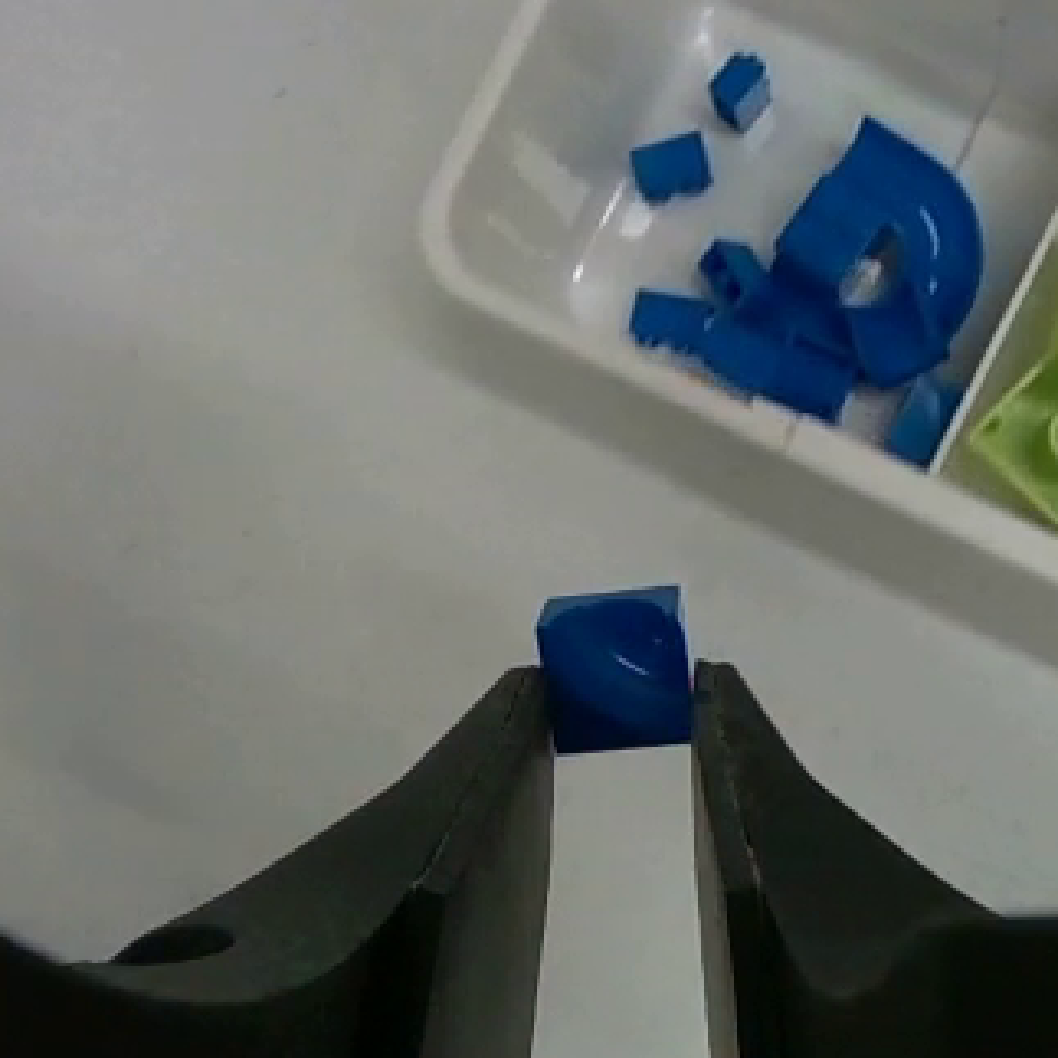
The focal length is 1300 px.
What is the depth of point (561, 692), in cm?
14.4
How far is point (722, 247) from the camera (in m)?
0.27
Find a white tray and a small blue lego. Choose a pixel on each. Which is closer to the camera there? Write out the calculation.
White tray: pixel (542, 27), depth ≈ 22.5 cm
Small blue lego: pixel (614, 660), depth ≈ 14.4 cm
Depths: 14.4 < 22.5
Answer: small blue lego
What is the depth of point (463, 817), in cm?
9.9
